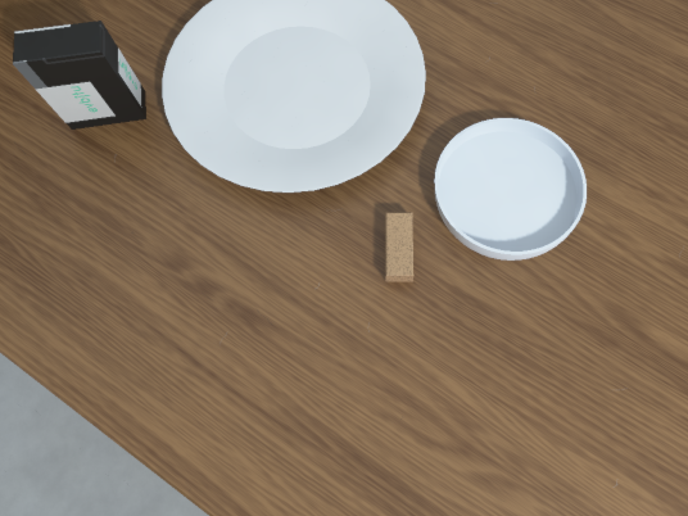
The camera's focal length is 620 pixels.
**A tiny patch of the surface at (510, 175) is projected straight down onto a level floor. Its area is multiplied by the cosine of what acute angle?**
0°.

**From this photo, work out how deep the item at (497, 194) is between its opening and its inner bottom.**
15 millimeters.

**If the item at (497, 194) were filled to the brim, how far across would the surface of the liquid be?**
113 millimeters.

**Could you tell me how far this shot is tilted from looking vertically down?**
20°.

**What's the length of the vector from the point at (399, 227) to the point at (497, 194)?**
86 millimeters.

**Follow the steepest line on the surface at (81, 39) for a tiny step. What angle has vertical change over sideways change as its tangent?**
0°.

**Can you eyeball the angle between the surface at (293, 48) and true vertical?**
90°.

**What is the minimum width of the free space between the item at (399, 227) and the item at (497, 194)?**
21 millimeters.

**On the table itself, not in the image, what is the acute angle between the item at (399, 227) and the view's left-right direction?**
89°.

